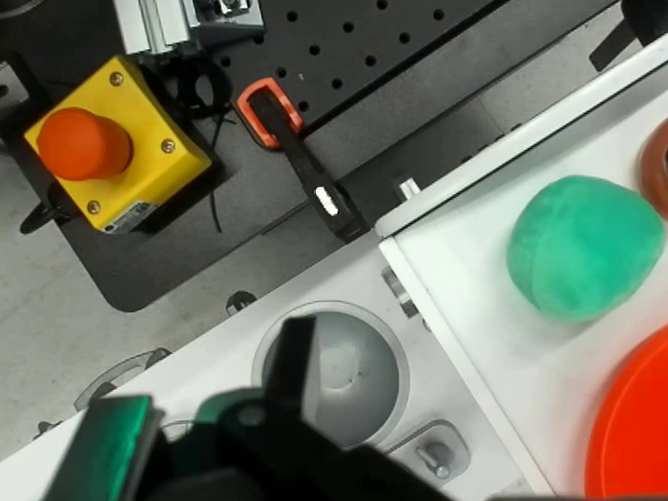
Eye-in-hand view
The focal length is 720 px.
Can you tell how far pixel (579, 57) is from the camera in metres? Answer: About 1.115 meters
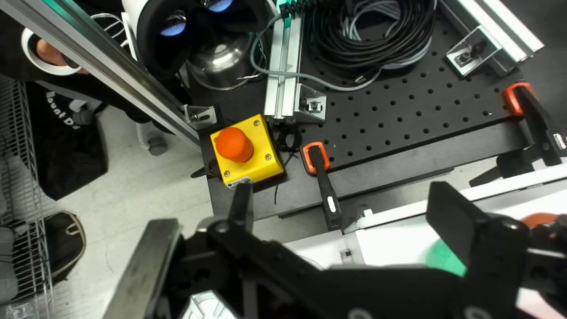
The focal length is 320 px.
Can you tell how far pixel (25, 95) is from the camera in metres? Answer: About 1.450 meters
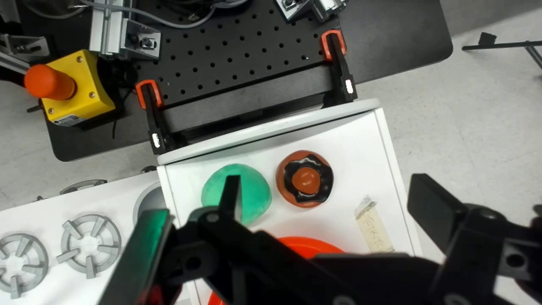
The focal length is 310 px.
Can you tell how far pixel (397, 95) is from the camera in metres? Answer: About 1.191 meters
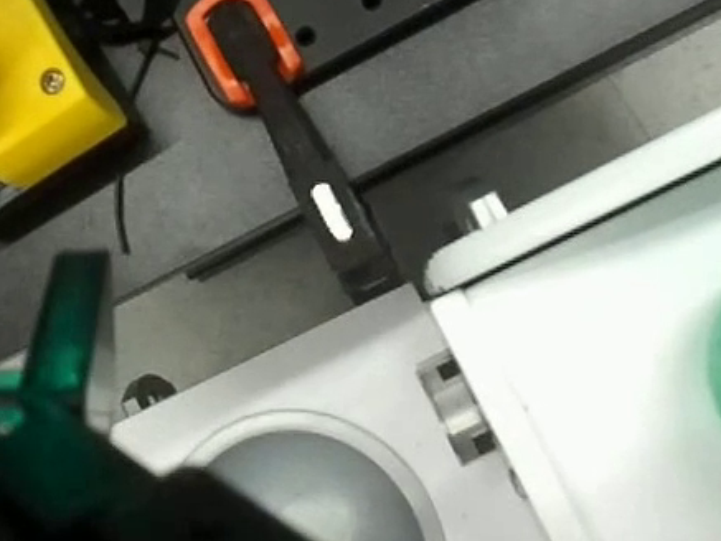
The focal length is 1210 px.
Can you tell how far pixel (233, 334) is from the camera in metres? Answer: About 1.153 meters
